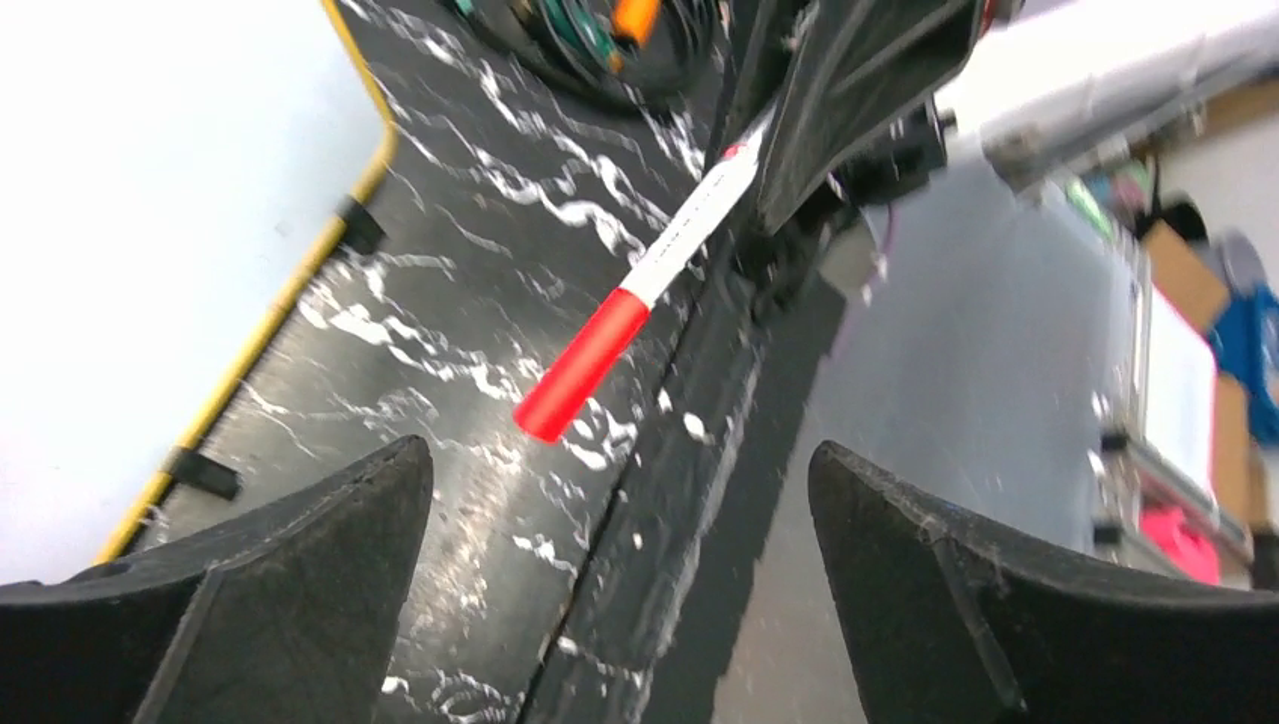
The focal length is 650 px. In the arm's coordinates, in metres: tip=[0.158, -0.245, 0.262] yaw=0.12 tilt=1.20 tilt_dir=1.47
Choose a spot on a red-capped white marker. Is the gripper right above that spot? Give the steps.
Red-capped white marker: at (557, 398)
Where the gripper would land: (405, 505)
Offset right in the picture: about -0.012 m (measured in the arm's xy plane; from this camera angle, the point appears right of the landing spot)
Offset up in the picture: about 0.011 m
Picture right, in the arm's axes = (cos(yaw), sin(yaw)) = (cos(0.12), sin(0.12)) = (0.993, 0.120)
Picture up, in the arm's axes = (-sin(yaw), cos(yaw)) = (-0.120, 0.993)
Move = offset right * picture right + offset up * picture up = -0.012 * (0.993, 0.120) + 0.011 * (-0.120, 0.993) = (-0.013, 0.009) m
Goal = tip + move = (0.158, -0.245) + (-0.013, 0.009) = (0.145, -0.236) m
Distance to move = sqrt((-0.013)^2 + 0.009^2) = 0.016 m
Lined up (within 0.02 m)? 0.016 < 0.02, so yes
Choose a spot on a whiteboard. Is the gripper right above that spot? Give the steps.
Whiteboard: at (198, 134)
Where the gripper would land: (405, 505)
Offset right in the picture: about -0.113 m
Offset up in the picture: about 0.142 m
Picture right, in the arm's axes = (cos(yaw), sin(yaw)) = (cos(0.12), sin(0.12)) = (0.993, 0.120)
Picture up, in the arm's axes = (-sin(yaw), cos(yaw)) = (-0.120, 0.993)
Move = offset right * picture right + offset up * picture up = -0.113 * (0.993, 0.120) + 0.142 * (-0.120, 0.993) = (-0.129, 0.127) m
Goal = tip + move = (0.158, -0.245) + (-0.129, 0.127) = (0.029, -0.118) m
Distance to move = sqrt((-0.129)^2 + 0.127^2) = 0.181 m
Lined up (within 0.02 m)? 0.181 >= 0.02, so no
